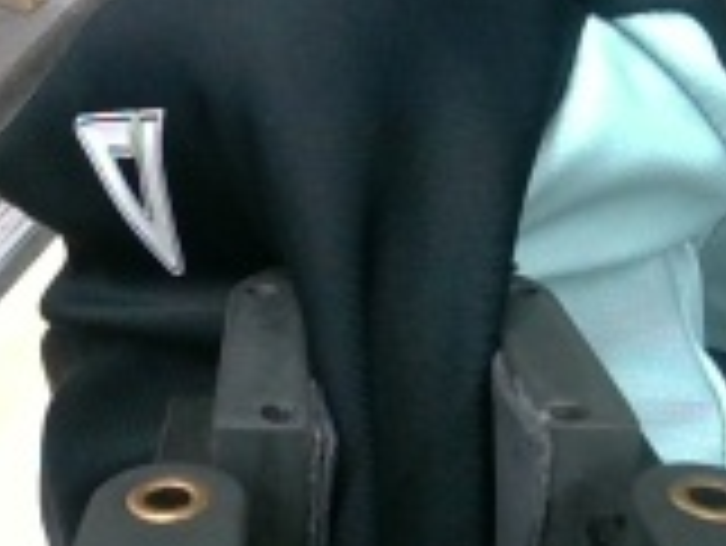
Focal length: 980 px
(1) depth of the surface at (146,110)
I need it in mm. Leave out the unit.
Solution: 117
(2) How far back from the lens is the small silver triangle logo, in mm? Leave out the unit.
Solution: 122
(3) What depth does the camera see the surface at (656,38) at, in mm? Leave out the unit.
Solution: 138
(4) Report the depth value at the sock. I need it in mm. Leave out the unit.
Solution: Not found
